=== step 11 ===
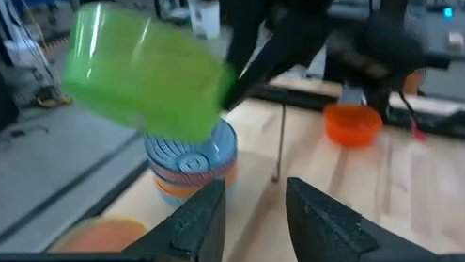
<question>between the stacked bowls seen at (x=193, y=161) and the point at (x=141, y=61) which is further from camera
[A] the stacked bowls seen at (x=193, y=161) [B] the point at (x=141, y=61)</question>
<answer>[A]</answer>
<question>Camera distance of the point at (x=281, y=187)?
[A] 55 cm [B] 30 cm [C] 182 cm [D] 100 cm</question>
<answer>[A]</answer>
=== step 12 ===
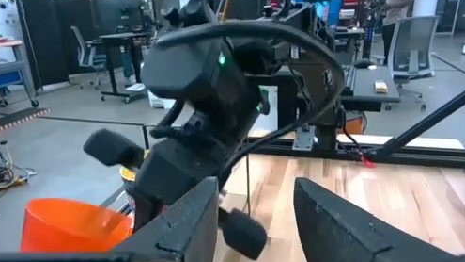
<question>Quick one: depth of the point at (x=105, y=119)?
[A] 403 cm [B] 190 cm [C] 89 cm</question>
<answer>[A]</answer>
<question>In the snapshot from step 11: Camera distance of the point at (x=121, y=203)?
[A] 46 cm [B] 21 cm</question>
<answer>[A]</answer>
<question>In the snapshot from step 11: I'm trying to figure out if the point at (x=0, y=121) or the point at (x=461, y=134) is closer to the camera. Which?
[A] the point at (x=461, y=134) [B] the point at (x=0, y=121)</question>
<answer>[A]</answer>
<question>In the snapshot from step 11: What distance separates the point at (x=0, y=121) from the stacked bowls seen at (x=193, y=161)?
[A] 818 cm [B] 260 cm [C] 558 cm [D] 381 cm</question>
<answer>[B]</answer>
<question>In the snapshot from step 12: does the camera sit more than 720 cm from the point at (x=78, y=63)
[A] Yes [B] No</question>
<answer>[B]</answer>
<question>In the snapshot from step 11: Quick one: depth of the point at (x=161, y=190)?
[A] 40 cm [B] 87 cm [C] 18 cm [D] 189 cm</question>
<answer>[A]</answer>
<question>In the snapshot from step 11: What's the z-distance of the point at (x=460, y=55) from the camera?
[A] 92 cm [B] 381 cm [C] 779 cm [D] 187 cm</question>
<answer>[A]</answer>
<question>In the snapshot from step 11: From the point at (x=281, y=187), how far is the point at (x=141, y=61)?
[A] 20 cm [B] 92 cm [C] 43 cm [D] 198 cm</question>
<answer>[C]</answer>
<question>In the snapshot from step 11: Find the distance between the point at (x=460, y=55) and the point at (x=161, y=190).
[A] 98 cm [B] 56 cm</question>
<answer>[A]</answer>
